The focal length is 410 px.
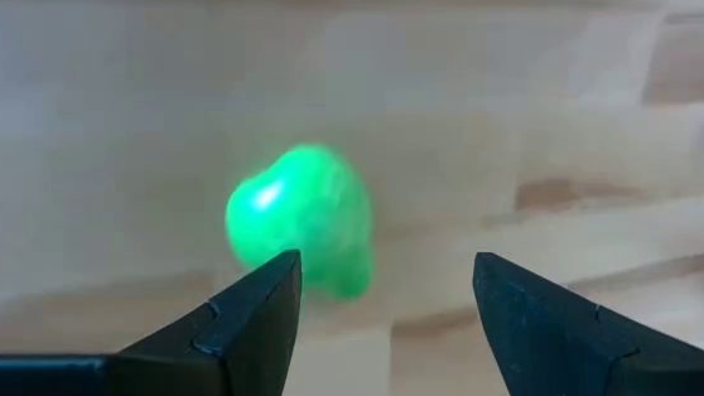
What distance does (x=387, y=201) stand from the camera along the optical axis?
0.512 feet

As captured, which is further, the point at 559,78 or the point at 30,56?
the point at 559,78

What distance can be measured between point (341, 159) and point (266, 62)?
0.040 meters

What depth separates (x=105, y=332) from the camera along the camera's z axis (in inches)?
5.27

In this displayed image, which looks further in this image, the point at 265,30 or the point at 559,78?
the point at 559,78

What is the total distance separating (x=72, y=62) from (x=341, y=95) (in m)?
0.077

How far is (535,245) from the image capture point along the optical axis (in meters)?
0.192

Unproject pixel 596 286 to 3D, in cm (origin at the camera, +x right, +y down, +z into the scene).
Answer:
(13.1, 4.8, 21.9)

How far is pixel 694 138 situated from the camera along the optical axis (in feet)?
0.682

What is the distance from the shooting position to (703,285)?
10.16 inches

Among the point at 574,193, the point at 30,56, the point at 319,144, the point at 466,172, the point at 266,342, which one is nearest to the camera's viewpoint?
the point at 266,342

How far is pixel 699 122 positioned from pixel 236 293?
242mm

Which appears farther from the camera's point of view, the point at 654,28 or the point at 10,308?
the point at 654,28

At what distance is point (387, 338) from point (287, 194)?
0.295 ft

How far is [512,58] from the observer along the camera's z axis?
15.5cm

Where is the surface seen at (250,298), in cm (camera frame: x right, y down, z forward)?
(-1.9, 1.9, 7.5)

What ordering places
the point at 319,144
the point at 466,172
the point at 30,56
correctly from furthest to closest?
the point at 466,172 > the point at 319,144 > the point at 30,56

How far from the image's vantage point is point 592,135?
0.182 meters

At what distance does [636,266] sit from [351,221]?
18.5 cm

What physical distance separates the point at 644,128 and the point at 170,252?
0.213 metres

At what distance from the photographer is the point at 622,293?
0.751 ft

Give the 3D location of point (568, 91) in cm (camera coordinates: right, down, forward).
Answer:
(9.0, -4.4, 17.0)

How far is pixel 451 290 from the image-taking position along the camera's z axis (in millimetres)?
183
